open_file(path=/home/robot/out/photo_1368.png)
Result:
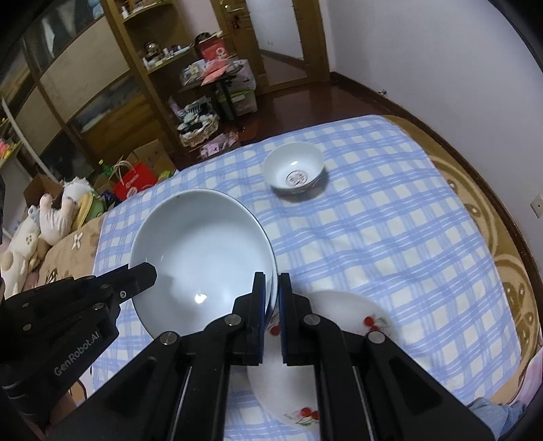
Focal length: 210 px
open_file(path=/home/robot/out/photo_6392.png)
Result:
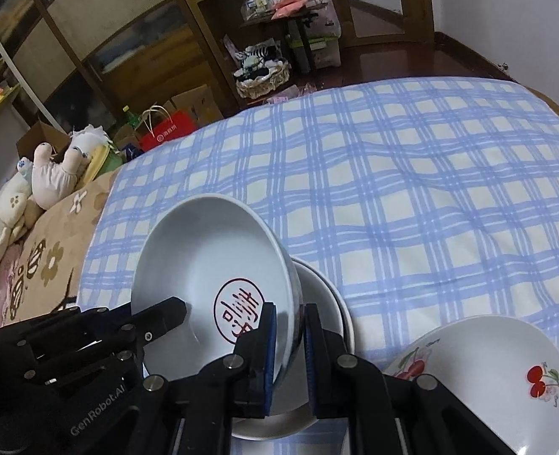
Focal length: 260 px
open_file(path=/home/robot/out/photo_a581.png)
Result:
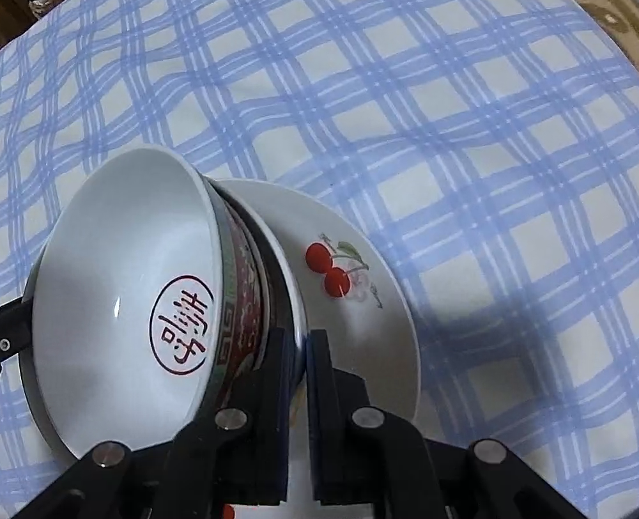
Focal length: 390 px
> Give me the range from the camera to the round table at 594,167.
18.5 cm from the camera.
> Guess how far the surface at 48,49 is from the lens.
It's 30.2 cm away.
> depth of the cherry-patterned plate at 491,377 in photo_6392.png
It's roughly 12.3 cm from the lens.
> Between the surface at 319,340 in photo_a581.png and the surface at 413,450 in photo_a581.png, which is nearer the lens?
The surface at 413,450 in photo_a581.png is closer.
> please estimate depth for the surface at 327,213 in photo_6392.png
I'd say 25.6 cm.
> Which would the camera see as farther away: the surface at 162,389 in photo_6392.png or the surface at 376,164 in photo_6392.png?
The farther one is the surface at 376,164 in photo_6392.png.
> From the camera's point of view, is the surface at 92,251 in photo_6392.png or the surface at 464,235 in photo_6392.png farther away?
The surface at 92,251 in photo_6392.png, I'd say.
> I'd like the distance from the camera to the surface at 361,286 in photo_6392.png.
About 20.7 cm from the camera.
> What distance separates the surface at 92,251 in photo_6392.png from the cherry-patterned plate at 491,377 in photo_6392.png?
Around 56.2 cm, point to point.
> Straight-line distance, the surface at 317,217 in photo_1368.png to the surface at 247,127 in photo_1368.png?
Approximately 126.4 cm.
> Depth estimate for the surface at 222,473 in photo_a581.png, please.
I'd estimate 6.8 cm.
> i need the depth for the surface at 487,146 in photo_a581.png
Roughly 19.7 cm from the viewpoint.
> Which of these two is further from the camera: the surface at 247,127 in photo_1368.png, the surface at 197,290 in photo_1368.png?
The surface at 247,127 in photo_1368.png is the farther one.
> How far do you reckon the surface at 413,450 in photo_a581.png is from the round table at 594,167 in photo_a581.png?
~20.4 cm
